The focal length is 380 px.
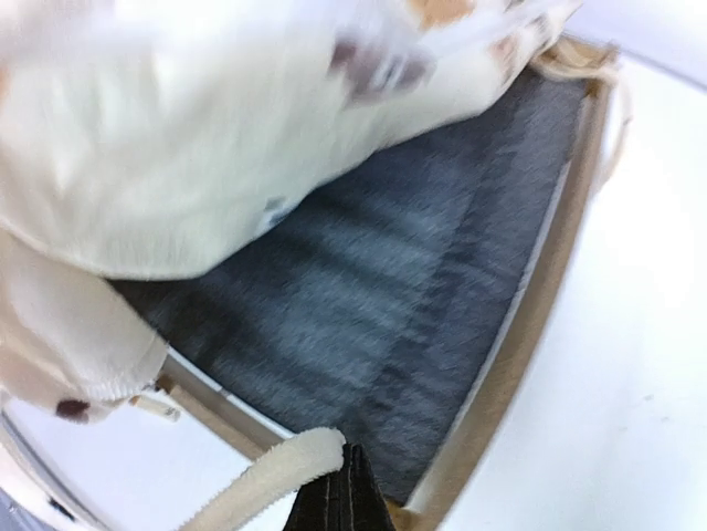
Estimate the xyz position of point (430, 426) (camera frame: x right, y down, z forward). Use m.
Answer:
(0.042, 0.081, 0.177)

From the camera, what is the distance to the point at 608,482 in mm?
205

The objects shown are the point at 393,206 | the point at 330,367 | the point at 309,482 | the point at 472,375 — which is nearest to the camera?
the point at 309,482

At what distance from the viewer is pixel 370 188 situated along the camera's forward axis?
0.818 ft

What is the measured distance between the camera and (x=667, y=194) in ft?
0.900

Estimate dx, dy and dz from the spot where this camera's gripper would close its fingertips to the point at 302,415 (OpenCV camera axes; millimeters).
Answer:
(-24, 31, 107)

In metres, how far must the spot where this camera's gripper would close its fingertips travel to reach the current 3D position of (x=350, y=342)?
0.119

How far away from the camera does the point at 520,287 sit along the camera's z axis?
0.193 m

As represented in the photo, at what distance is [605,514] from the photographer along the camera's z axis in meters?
0.196

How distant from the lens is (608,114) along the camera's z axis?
0.194m

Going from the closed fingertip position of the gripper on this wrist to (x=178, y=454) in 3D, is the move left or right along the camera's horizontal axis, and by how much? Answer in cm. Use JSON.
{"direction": "left", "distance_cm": 13.8}

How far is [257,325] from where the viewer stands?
0.228 m

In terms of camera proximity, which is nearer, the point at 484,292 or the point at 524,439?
the point at 484,292

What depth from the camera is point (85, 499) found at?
0.261 m

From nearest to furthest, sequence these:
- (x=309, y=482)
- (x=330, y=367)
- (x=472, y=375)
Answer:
(x=309, y=482), (x=472, y=375), (x=330, y=367)

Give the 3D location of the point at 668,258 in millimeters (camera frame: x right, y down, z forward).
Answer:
(288, -7, 254)

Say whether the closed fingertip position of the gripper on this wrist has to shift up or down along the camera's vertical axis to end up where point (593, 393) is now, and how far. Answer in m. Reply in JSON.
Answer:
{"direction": "down", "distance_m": 0.043}

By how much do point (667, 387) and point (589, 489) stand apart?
0.343 ft

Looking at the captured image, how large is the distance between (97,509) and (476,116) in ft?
1.571

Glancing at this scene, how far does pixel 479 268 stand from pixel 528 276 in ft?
0.093

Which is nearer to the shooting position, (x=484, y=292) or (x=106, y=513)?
(x=484, y=292)

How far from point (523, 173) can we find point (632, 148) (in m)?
0.201

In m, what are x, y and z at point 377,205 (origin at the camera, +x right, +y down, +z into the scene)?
(0.020, -0.039, 0.243)

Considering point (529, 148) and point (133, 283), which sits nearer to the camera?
point (529, 148)

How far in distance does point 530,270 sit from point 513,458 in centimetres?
14.0

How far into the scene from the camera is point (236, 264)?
0.809 feet

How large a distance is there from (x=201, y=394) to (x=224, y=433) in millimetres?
33
